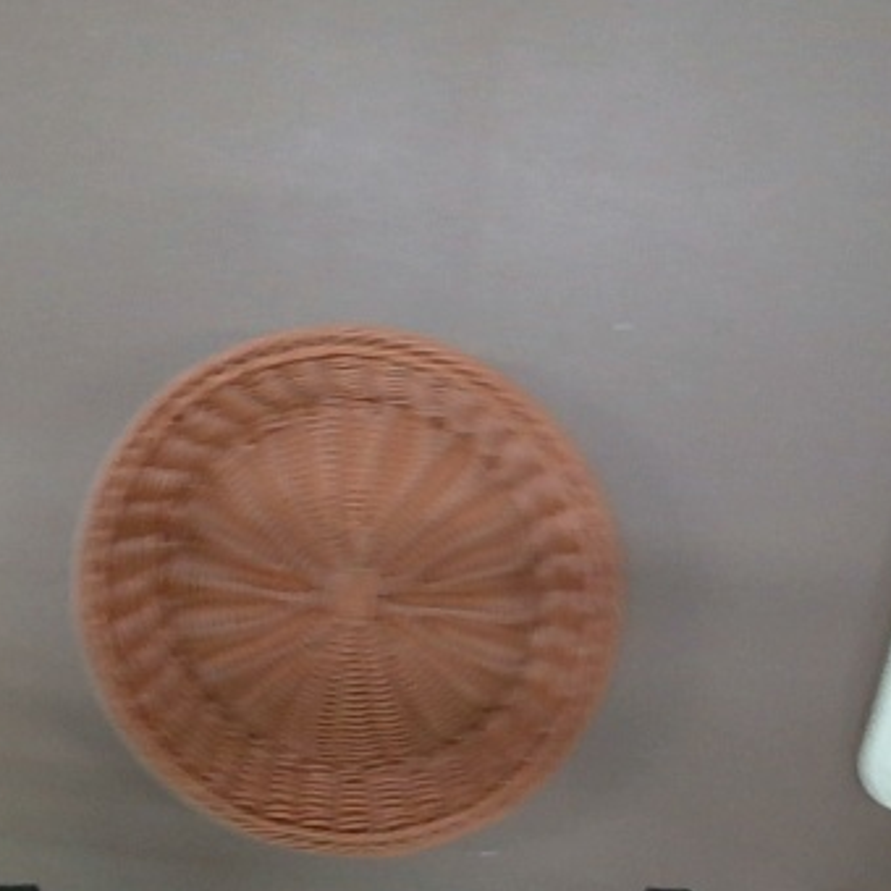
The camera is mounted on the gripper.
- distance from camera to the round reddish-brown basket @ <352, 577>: 0.59 metres
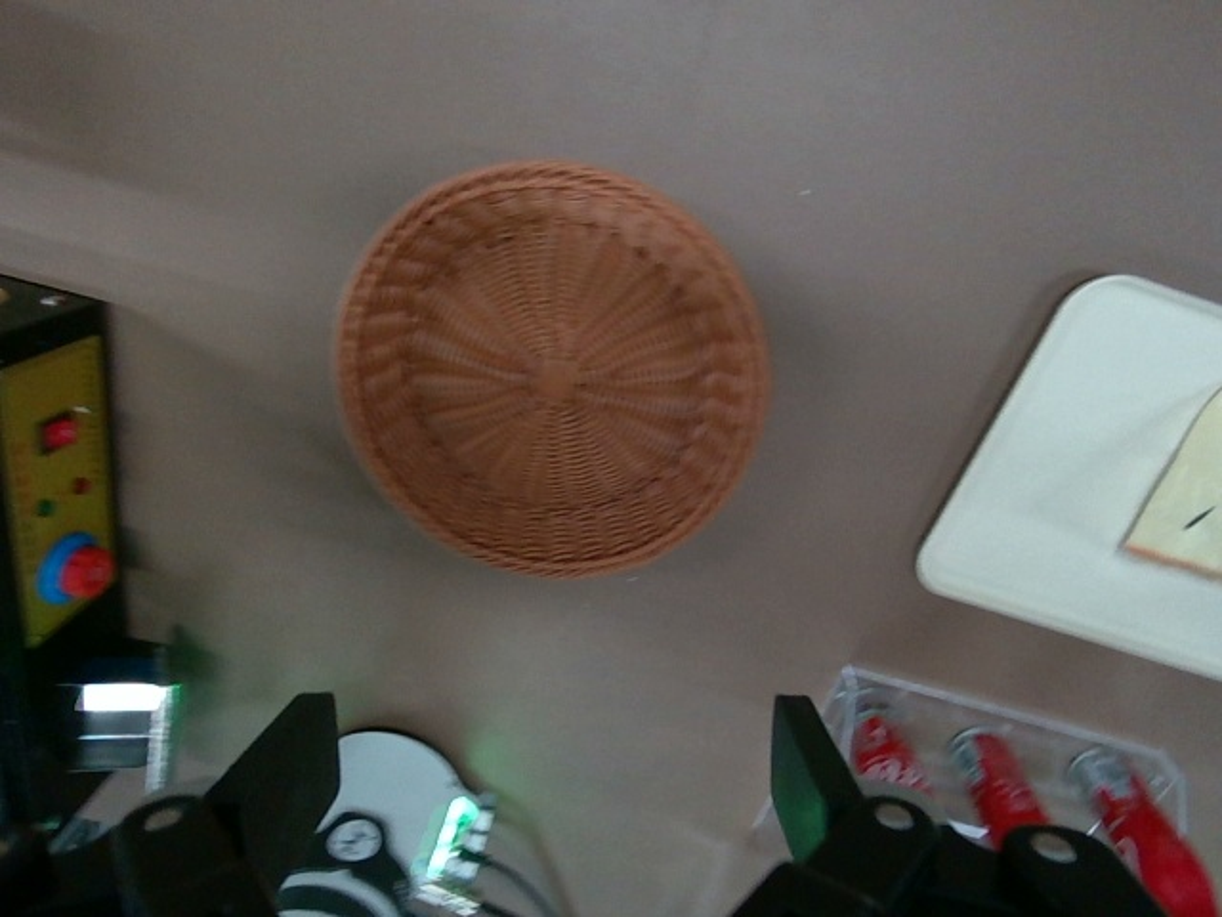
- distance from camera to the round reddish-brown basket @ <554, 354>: 0.54 metres
